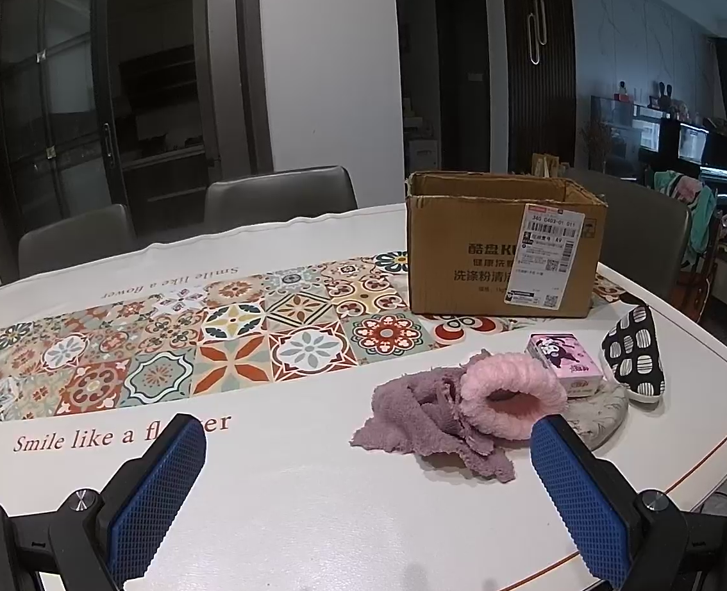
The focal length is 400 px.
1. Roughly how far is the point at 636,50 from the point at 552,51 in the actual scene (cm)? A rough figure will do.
113 cm
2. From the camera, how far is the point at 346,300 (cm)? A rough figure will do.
53 cm
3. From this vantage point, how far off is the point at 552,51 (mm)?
2311 mm
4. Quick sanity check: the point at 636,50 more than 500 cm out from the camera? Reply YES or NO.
NO
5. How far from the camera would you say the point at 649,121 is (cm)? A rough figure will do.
266 cm
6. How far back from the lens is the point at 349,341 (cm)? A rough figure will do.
44 cm
